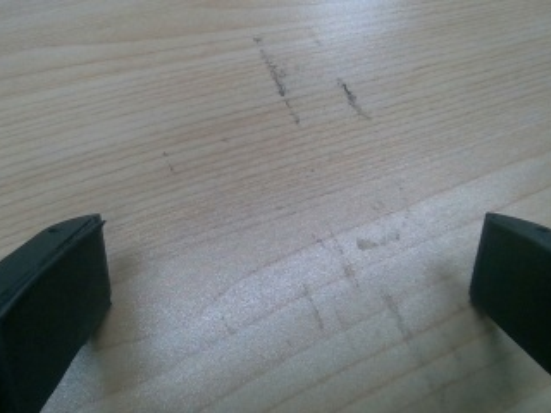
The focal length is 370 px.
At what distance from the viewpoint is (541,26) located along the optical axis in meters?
0.15

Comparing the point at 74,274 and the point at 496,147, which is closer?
the point at 74,274

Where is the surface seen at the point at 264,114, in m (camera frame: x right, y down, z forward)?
(-0.004, -0.030, 0.122)

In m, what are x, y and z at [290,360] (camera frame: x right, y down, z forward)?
(0.003, 0.037, 0.090)

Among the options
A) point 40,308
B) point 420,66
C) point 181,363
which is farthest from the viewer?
point 420,66

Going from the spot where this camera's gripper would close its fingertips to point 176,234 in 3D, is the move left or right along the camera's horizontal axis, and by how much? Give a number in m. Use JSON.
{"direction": "left", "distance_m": 0.030}

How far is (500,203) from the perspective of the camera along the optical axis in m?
0.11

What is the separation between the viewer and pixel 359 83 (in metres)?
0.13

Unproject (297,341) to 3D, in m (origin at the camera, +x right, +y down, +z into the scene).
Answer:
(0.005, 0.033, 0.092)

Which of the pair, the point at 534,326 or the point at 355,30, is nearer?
the point at 534,326

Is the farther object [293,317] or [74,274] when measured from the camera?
[293,317]

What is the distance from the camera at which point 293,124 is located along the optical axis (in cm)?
12.1

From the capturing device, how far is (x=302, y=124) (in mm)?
121

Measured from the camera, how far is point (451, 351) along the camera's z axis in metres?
0.09

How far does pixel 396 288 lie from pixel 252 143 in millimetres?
59

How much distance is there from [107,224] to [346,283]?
2.68 inches

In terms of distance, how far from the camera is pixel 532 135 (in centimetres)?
12.4

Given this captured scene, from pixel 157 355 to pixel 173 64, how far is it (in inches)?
3.79

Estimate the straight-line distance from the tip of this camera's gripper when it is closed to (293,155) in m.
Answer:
0.02

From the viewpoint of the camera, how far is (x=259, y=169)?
11.3 centimetres

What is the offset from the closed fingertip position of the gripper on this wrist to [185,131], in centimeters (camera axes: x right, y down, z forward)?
(-3.2, -3.0, 0.5)

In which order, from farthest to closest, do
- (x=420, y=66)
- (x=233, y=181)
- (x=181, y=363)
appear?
(x=420, y=66), (x=233, y=181), (x=181, y=363)

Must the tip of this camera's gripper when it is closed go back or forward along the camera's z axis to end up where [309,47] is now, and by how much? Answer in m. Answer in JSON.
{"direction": "forward", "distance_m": 0.024}

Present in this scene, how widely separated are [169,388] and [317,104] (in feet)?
0.31

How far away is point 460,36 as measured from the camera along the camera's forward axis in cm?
14.3

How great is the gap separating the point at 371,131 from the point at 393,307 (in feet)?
0.18

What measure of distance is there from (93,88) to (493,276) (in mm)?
129
